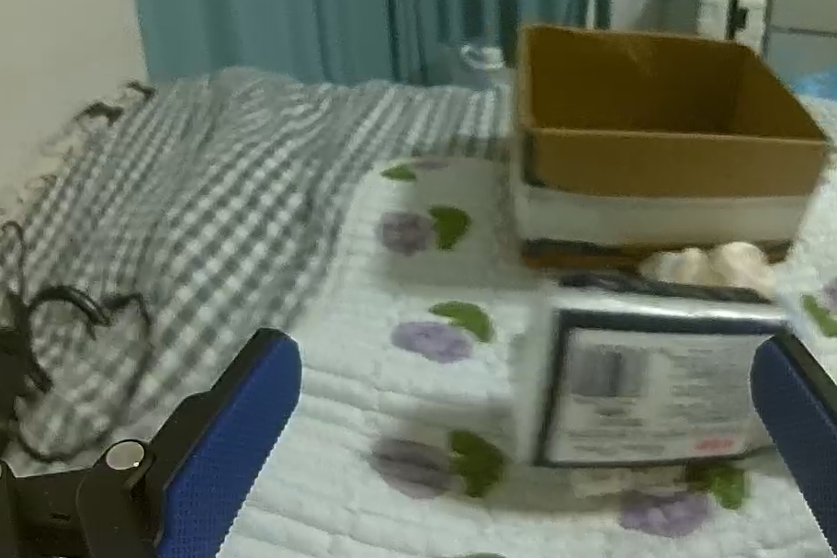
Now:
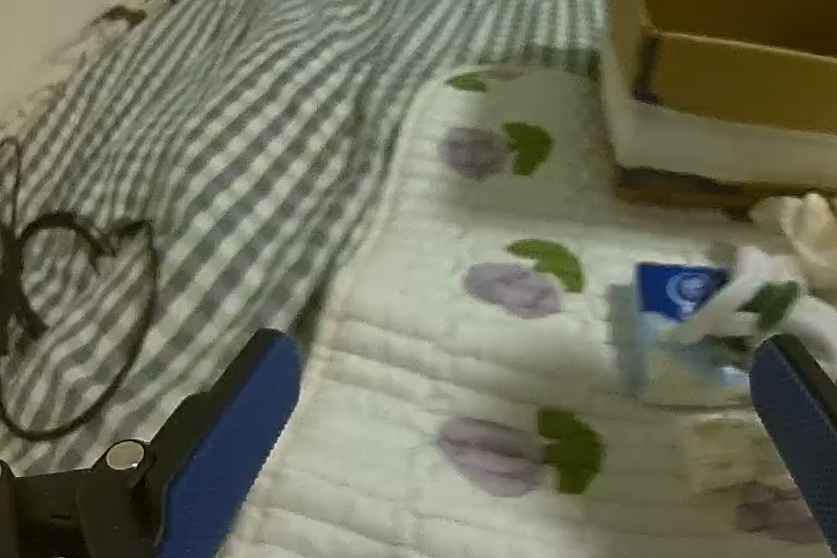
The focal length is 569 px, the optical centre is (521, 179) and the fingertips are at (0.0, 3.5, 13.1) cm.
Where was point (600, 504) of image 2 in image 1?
[498, 504]
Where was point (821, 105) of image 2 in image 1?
[699, 175]
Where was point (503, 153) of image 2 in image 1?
[428, 232]
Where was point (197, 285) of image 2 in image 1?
[182, 342]
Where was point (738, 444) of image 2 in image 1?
[615, 459]
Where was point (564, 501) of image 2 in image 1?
[468, 502]
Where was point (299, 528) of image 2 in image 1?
[258, 519]
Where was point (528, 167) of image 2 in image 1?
[449, 243]
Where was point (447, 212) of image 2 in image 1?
[381, 282]
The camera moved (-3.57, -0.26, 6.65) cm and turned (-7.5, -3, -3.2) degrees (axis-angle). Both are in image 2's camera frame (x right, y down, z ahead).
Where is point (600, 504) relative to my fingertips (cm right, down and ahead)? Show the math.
Match in image 1: (498, 504)
Lens distortion: noticeable, but triangulation still works here
Without the rotation = (498, 504) rotated by (7.5, 3, 3.2) degrees = (513, 410)
Disparity in y = 410 - 504 = -94 px
Pixels from centre = 410 - 179 = 231 px
Depth = (focal length · move down - pixels from centre · move ahead) / disparity = (569 · (-0.26) - 231 · 6.65) / (-94) = (-147.94 - 1536.15) / (-94) = -1684.09 / (-94) = 17.9 cm
Right of the camera ≈ 2.8 cm
Down from the camera ≈ 11.6 cm
Offset = (right, down, depth) - fingertips = (2.8, 11.6, 17.9) - (0.0, 3.5, 13.1) = (2.8, 8.1, 4.8) cm
Would closing now pinch that exact spot? no
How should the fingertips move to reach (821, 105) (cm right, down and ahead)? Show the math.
Match in image 1: (699, 175)
Lens distortion: too large to triangulate
Depth ≈ 27.1 cm
Right of the camera ≈ 16.0 cm
Down from the camera ≈ -3.9 cm
Offset = (right, down, depth) - fingertips = (16.0, -3.9, 27.1) - (0.0, 3.5, 13.1) = (16.0, -7.4, 14.0) cm
Would closing now pinch that exact spot? no
